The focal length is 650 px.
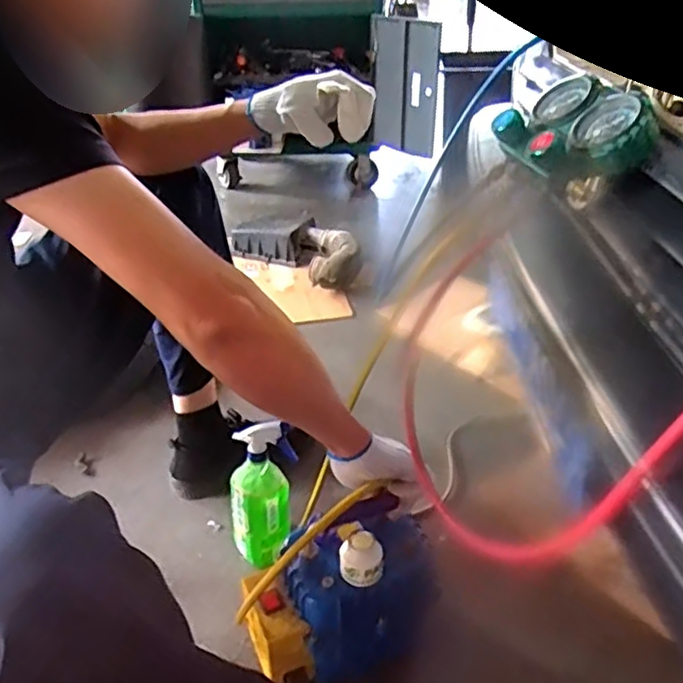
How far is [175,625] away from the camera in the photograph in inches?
18.56

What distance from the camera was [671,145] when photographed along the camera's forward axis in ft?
2.177

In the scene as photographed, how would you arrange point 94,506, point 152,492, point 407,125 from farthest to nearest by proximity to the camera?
point 407,125 → point 152,492 → point 94,506

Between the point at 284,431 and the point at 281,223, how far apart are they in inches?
58.54

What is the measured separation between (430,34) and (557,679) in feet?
7.490

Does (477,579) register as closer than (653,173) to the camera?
No

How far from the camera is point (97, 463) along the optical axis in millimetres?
1448

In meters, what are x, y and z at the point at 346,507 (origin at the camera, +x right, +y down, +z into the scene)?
(0.007, 0.213, 0.834)

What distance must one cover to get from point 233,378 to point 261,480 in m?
0.462

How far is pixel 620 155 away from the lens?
2.153 feet

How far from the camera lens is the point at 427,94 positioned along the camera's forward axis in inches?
104.48

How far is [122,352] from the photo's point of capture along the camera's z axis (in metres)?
0.957

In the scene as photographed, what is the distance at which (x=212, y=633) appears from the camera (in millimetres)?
1028

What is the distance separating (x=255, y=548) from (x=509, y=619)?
43.2 centimetres

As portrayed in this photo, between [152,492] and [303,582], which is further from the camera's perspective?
[152,492]

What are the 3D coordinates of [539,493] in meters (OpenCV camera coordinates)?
(0.359, 0.277, 1.179)

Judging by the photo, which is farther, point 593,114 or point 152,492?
point 152,492

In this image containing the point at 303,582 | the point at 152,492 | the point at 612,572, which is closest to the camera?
the point at 303,582

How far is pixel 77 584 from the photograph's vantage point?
411 mm

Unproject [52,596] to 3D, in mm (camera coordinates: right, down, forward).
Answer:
(-177, 156, 397)

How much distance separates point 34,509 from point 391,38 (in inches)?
103.21

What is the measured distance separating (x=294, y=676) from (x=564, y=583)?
44.2cm

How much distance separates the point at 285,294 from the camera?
2121 mm
